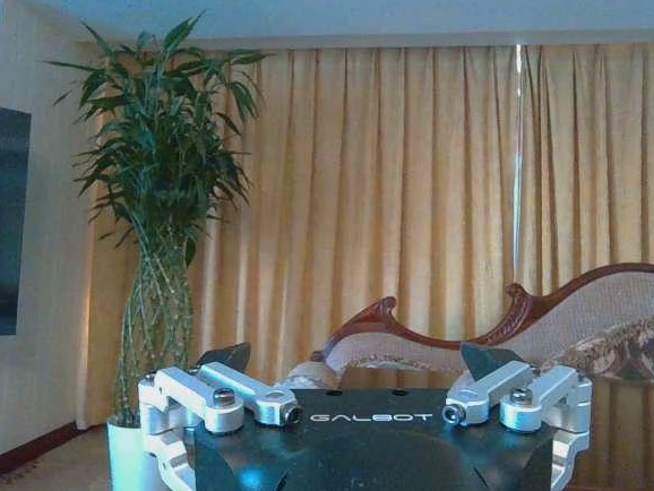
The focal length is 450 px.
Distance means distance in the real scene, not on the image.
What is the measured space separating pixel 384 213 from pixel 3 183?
5.858 ft

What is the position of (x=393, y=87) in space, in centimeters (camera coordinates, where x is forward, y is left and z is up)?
(256.6, -38.5, 91.4)

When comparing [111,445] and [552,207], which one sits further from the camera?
[552,207]

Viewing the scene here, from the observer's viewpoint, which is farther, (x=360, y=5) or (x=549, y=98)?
(x=549, y=98)

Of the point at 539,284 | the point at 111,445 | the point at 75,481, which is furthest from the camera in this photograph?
the point at 539,284

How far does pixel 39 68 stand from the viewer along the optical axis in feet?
7.407

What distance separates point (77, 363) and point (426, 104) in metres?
2.512

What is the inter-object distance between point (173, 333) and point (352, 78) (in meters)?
1.712

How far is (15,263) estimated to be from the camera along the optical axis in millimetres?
1842

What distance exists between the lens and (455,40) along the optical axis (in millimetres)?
2446

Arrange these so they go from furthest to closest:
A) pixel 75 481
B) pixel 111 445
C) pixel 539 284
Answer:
pixel 539 284 > pixel 75 481 > pixel 111 445

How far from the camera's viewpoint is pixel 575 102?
8.096 feet

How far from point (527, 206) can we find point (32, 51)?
268.8cm

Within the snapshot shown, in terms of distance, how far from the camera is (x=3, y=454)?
210.0cm

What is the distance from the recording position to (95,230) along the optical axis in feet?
8.873

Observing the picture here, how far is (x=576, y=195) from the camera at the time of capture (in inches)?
95.63

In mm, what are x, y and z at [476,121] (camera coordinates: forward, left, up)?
(2500, -851, 703)

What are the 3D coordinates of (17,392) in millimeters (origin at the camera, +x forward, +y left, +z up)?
(2170, 1508, -715)

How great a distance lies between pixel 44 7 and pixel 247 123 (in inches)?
43.92

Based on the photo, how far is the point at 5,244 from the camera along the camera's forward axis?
1826 millimetres

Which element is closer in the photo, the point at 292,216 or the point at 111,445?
the point at 111,445

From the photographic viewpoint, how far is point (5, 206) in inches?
72.04

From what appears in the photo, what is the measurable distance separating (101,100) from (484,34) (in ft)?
6.390
